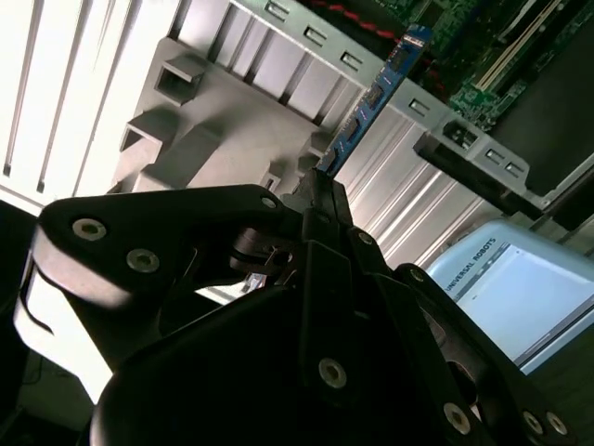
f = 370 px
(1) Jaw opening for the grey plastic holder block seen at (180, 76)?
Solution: Approx. 3.9 centimetres
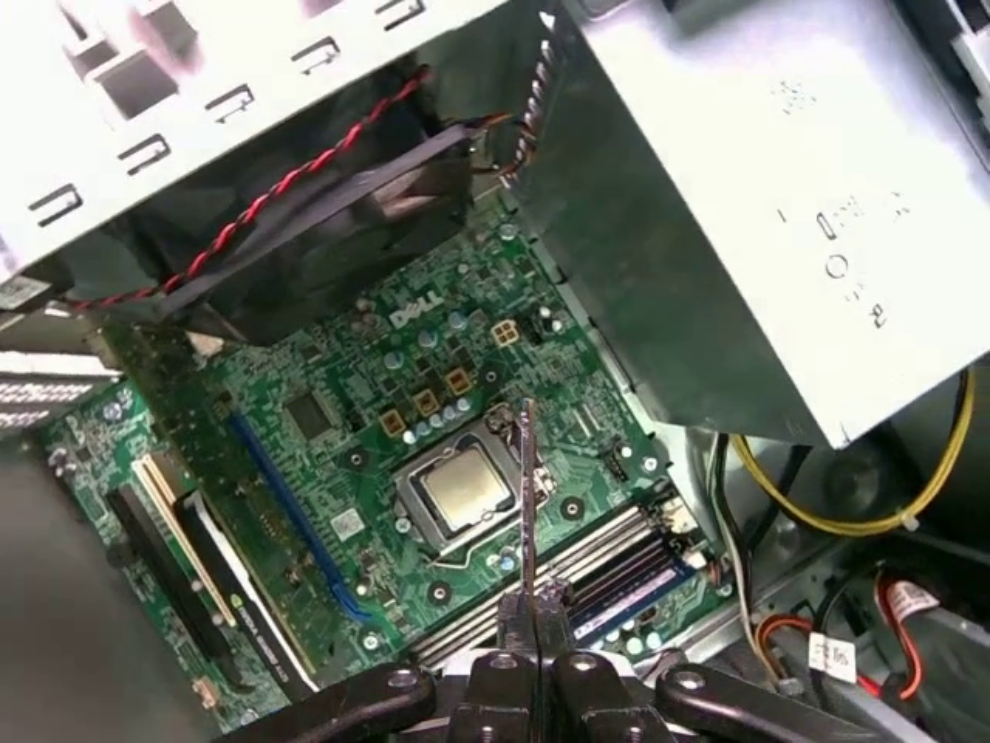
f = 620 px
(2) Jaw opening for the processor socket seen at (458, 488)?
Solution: Approx. 5.5 centimetres
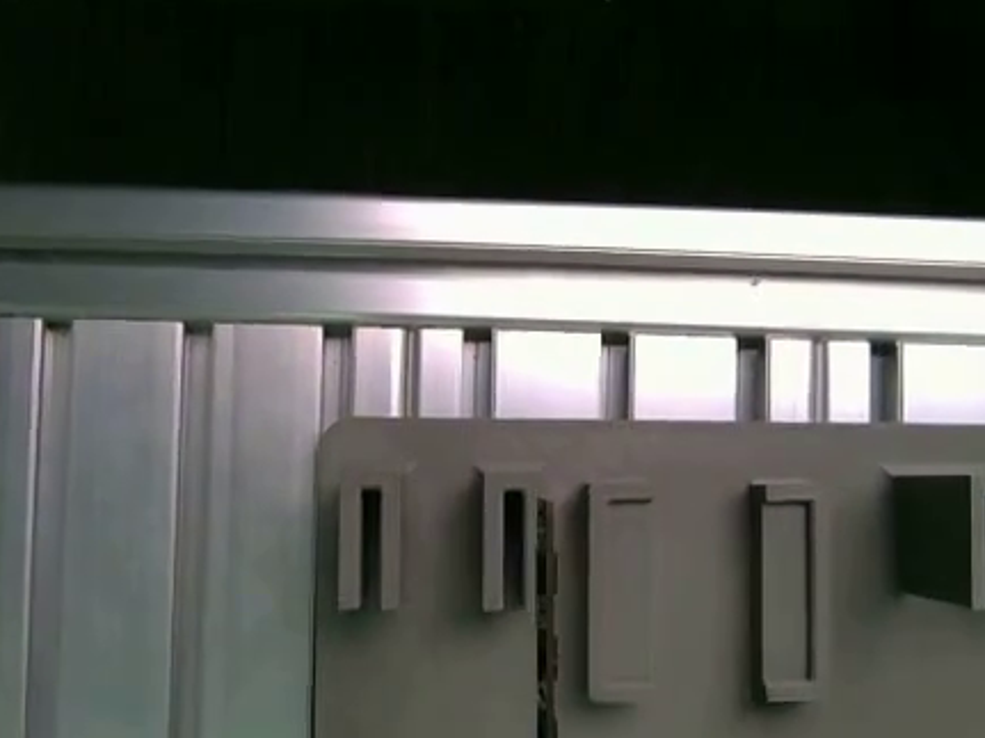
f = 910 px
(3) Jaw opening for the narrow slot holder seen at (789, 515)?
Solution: Approx. 2.0 centimetres
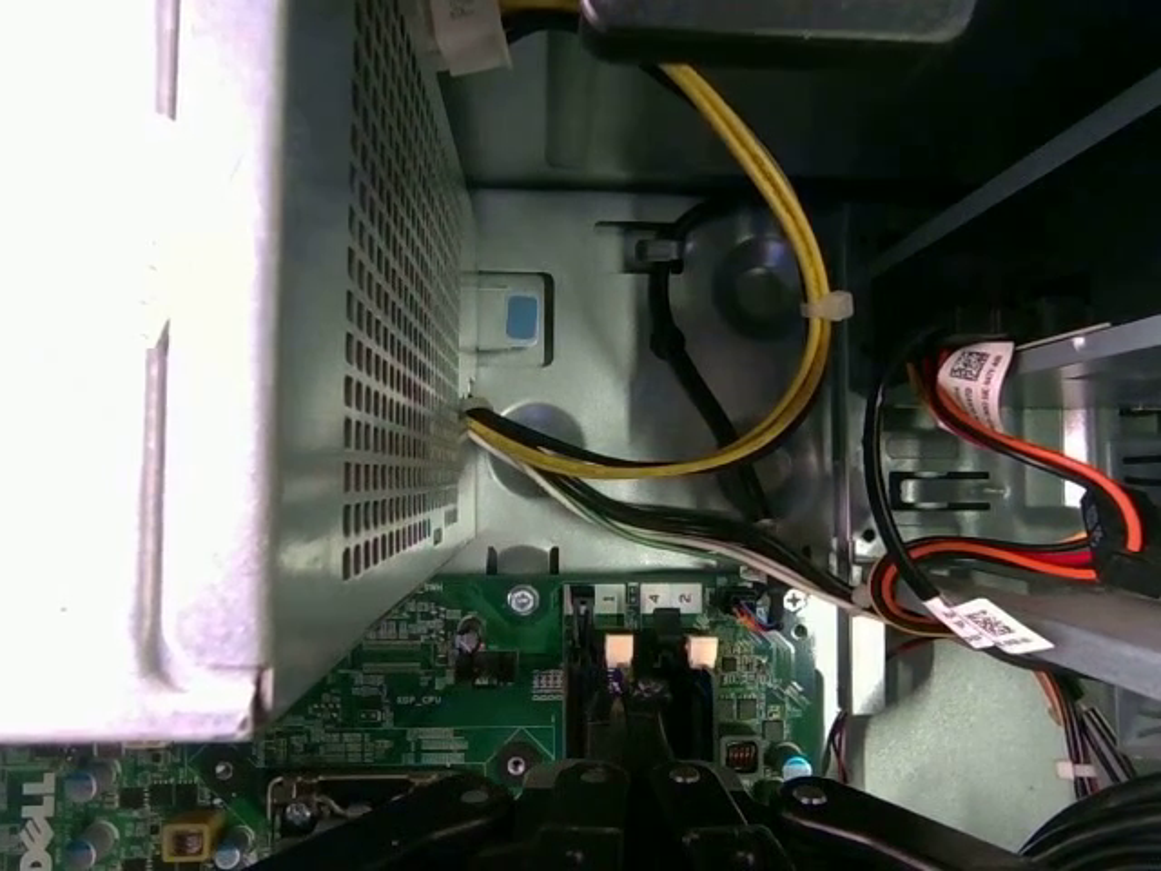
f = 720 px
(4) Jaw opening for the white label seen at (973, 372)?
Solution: Approx. 1.2 centimetres
